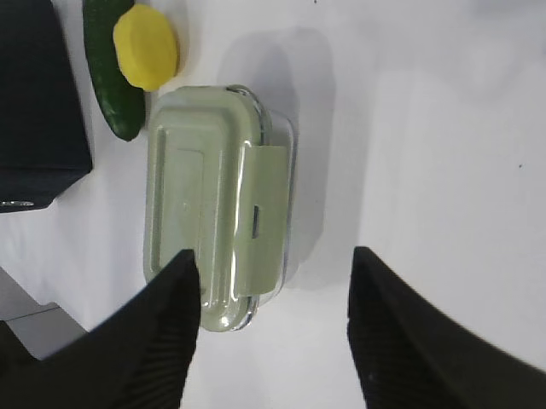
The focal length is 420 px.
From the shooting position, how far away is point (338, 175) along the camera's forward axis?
24.9 cm

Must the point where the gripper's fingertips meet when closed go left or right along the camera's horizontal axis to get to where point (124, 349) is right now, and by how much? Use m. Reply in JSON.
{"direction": "left", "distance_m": 0.024}

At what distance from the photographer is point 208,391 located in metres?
0.345

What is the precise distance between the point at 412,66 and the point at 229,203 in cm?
12.0

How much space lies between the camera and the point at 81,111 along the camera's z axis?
46.6 cm

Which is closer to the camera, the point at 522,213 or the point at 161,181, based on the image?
the point at 522,213

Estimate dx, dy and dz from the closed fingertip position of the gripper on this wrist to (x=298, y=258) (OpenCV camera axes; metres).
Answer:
(0.016, 0.020, 0.153)

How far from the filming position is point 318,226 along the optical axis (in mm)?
261

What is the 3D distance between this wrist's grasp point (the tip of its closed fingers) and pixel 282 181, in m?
0.117

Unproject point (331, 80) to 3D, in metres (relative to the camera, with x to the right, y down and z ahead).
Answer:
(0.034, -0.065, 0.250)

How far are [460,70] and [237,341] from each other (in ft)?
0.781

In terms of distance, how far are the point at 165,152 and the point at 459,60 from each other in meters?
0.177

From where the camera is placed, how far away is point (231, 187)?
0.747ft

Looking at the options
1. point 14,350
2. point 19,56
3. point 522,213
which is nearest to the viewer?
point 522,213

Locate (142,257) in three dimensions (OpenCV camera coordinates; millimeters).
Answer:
(-128, 66, 403)

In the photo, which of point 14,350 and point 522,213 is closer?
point 522,213

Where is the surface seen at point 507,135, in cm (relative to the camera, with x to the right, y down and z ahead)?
(10.4, -2.4, 19.0)

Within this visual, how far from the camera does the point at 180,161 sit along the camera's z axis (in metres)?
0.257

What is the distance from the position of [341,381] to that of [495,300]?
0.108 m

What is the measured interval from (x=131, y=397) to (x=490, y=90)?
0.192 metres

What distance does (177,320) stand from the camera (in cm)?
9.6

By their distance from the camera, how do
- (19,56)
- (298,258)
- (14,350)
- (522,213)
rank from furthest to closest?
1. (14,350)
2. (19,56)
3. (298,258)
4. (522,213)

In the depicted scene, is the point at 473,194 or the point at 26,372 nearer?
the point at 26,372

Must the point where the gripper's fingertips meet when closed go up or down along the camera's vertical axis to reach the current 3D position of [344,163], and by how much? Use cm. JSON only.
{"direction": "up", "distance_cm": 4.1}

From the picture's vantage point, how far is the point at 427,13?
0.212 metres

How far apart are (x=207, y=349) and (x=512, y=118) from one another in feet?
0.904

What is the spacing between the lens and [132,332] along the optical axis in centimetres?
7.7
